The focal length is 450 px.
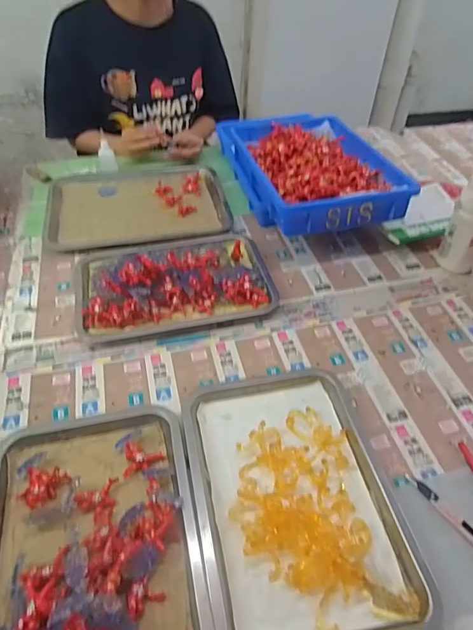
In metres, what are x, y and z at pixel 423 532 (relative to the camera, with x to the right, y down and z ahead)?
(0.205, 0.238, 0.490)

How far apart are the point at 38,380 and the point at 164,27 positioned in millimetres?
873

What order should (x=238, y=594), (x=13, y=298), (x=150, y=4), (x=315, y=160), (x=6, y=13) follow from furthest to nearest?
(x=6, y=13)
(x=150, y=4)
(x=315, y=160)
(x=13, y=298)
(x=238, y=594)

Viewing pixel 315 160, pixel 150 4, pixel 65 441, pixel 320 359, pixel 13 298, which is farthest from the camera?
pixel 150 4

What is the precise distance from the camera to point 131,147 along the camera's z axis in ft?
3.236

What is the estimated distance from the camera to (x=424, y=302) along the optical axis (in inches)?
28.97

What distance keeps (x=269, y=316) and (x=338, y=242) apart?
24.9 cm

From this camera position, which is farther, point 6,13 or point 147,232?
point 6,13

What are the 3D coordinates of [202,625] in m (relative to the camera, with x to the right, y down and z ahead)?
(-0.031, 0.279, 0.402)

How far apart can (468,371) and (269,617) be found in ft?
1.385

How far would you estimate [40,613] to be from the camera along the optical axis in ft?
1.247

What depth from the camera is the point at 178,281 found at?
716 millimetres

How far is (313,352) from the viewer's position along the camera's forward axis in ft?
2.167

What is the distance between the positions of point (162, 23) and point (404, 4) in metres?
1.454

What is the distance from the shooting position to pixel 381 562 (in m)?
0.459

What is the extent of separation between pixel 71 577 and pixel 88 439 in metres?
0.165

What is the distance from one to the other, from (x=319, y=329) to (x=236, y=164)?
0.448 m

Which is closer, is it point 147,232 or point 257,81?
point 147,232

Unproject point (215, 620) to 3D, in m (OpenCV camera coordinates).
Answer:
(-0.019, 0.277, 0.406)

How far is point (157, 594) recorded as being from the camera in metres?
0.431

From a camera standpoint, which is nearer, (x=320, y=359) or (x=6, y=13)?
(x=320, y=359)

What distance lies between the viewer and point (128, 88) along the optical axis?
1.069 meters

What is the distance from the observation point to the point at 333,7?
6.195 ft
